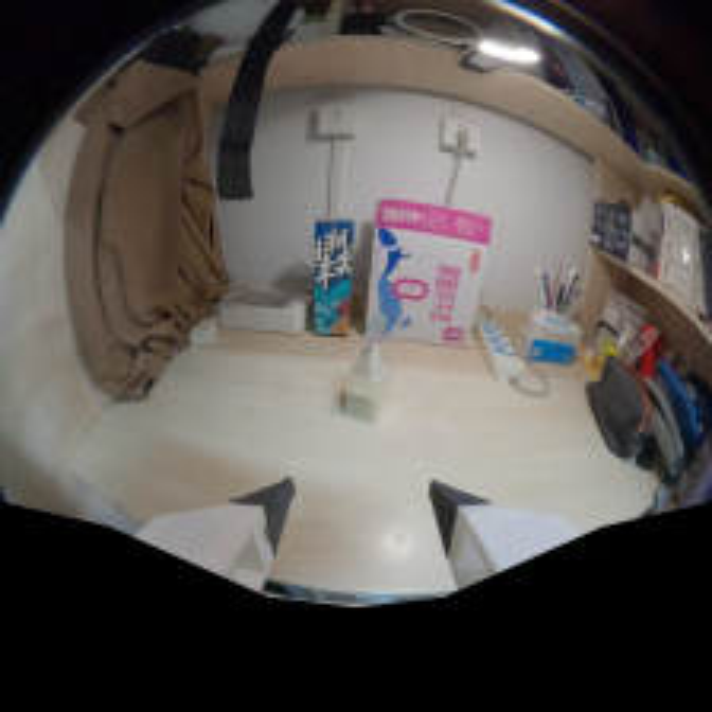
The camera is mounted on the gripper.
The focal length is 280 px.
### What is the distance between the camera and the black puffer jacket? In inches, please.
The camera can't see the black puffer jacket from here.

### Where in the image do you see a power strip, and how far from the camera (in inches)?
x=503, y=348, 20.4 inches

